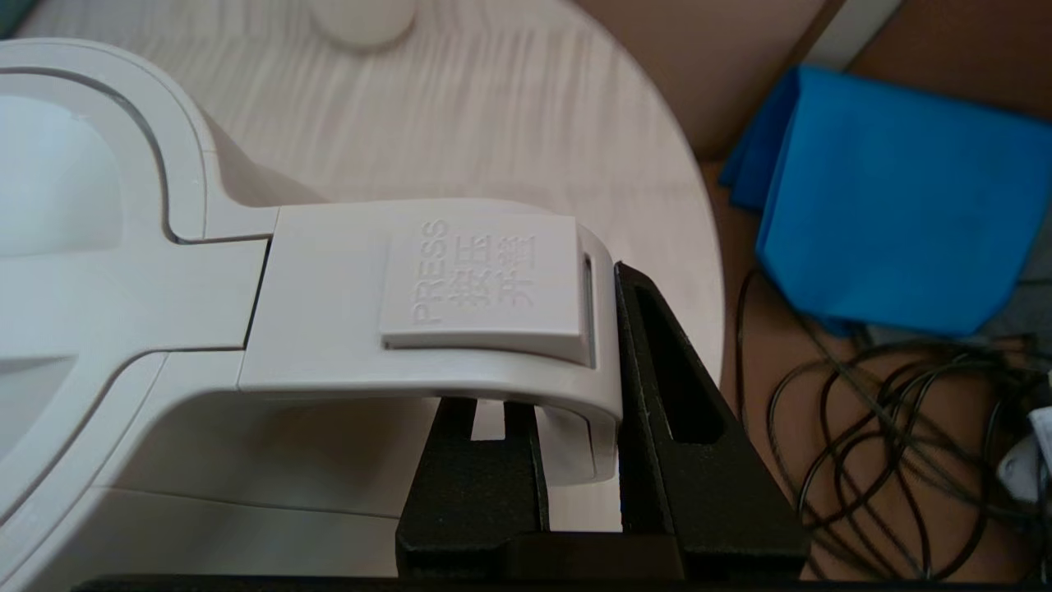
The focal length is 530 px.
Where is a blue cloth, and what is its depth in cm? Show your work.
Pixel: (892, 175)
Edges: (855, 320), (908, 89)
Apparent size = sqrt((908 - 855)^2 + (320 - 89)^2) = 237 px
Actual size: about 24.0 cm
Depth = focal length * actual size / apparent size = 530 * 24.0 / 237 = 53.7 cm
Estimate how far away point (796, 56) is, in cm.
58.3
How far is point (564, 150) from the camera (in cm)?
33.0
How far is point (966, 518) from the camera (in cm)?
51.1
